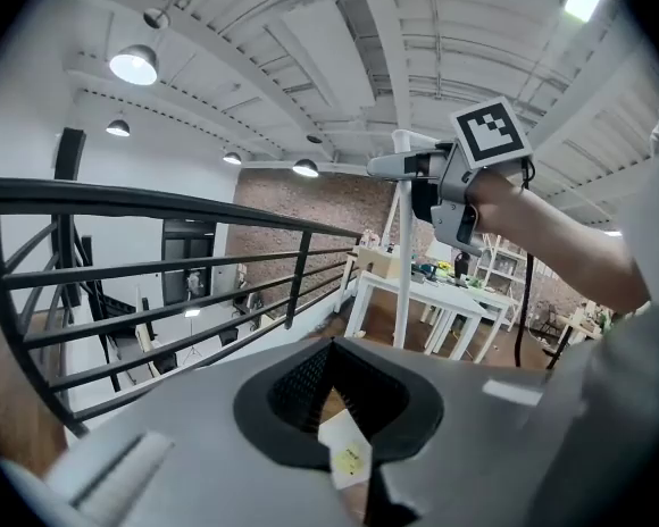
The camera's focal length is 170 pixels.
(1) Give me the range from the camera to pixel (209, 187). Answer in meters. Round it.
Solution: 4.5 m
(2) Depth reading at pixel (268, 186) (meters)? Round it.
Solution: 5.1 m
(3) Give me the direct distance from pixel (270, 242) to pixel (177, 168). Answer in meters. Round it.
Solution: 3.5 m
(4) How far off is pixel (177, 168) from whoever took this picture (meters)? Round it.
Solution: 3.4 m
